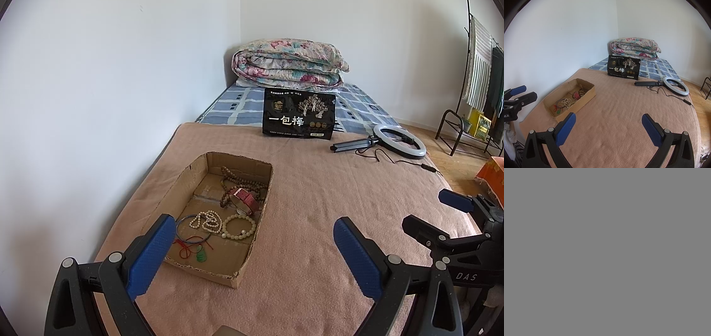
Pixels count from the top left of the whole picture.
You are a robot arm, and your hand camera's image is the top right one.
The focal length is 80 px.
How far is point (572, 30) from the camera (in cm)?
48.3
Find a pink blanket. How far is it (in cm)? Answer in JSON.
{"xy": [620, 103], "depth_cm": 37.2}
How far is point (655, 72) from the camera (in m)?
0.68
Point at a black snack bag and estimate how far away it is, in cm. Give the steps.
Location: (623, 67)
Edge pixels: (621, 77), (625, 56)
Size in the image = sqrt((625 - 621)^2 + (77 - 56)^2) = 21 px
Real size: about 15.2 cm
Depth = focal length * real size / size in the image = 80 * 15.2 / 21 = 57.9 cm
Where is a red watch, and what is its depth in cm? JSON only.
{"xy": [576, 96], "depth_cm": 34.2}
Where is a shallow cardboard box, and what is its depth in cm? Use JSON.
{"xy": [586, 98], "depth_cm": 36.6}
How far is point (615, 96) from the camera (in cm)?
41.2
